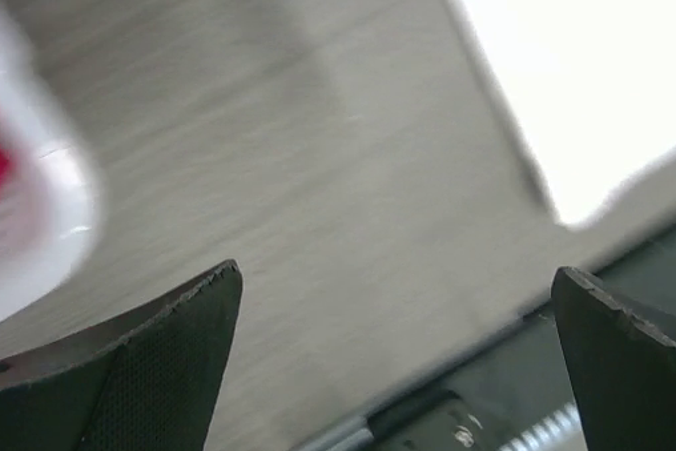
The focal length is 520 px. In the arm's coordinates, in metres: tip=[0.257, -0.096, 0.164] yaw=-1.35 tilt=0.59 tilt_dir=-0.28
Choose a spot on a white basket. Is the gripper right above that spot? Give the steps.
White basket: at (43, 214)
Where the gripper would land: (315, 141)
Offset right in the picture ≈ -0.099 m
Offset up in the picture ≈ 0.011 m, after correcting for the viewing angle (in raw pixels, the point is below the landing spot)
Picture right, in the arm's axes = (cos(yaw), sin(yaw)) = (cos(-1.35), sin(-1.35)) = (0.219, -0.976)
Picture up, in the arm's axes = (-sin(yaw), cos(yaw)) = (0.976, 0.219)
Move = offset right × picture right + offset up × picture up = -0.099 × (0.219, -0.976) + 0.011 × (0.976, 0.219) = (-0.011, 0.099) m
Target = tip + move = (0.257, -0.096) + (-0.011, 0.099) = (0.246, 0.003) m
Distance to move = √((-0.011)² + 0.099²) = 0.100 m
Lined up (within 0.02 m)? 0.100 ≥ 0.02, so no
